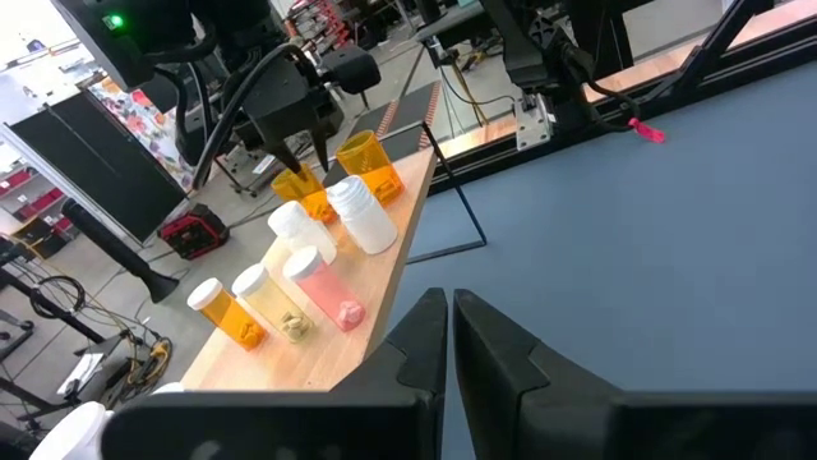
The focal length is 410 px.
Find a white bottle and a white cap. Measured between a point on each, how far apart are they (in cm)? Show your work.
White bottle: at (370, 225), depth ≈ 33.5 cm
White cap: at (304, 261), depth ≈ 26.4 cm
Difference in the image plane ≈ 4.3 cm
Depth difference = 33.5 - 26.4 = 7.1 cm
Straight-line distance = sqrt(difference in the image plane^2 + depth difference^2) = sqrt(4.3^2 + 7.1^2) = 8.3 cm
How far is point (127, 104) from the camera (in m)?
3.747
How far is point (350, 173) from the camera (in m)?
0.398
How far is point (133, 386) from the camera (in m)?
2.381
